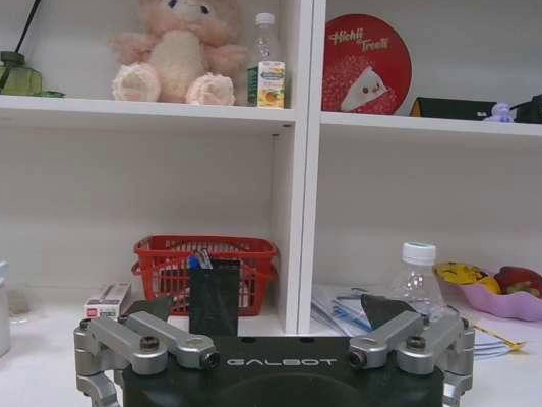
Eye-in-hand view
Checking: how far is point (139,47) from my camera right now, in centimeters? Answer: 67.2 cm.
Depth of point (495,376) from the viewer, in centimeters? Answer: 50.6 cm.
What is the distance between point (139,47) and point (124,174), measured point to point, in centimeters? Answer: 24.6 cm.
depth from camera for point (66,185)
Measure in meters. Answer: 0.765 m.
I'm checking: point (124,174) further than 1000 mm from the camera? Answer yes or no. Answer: No.
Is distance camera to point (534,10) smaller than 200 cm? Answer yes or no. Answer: Yes.
